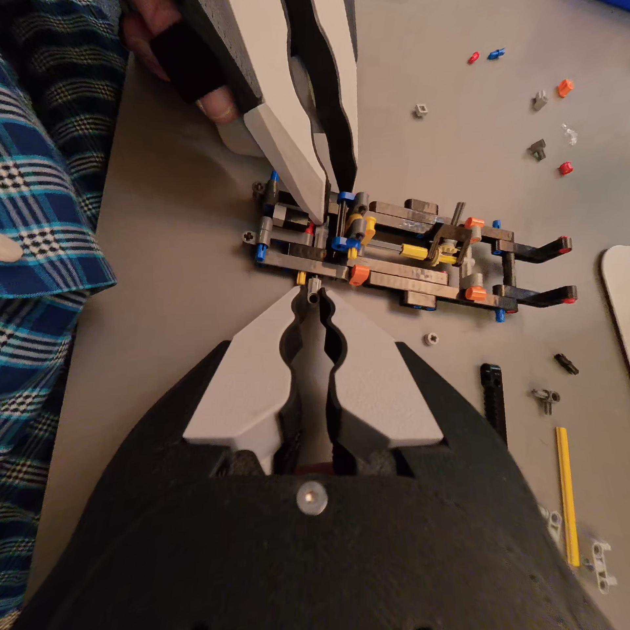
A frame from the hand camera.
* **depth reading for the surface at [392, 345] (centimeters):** 9.3
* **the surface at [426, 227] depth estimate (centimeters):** 16.7
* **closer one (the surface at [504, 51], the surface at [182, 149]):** surface at [182, 149]
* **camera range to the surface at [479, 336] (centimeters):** 17.5
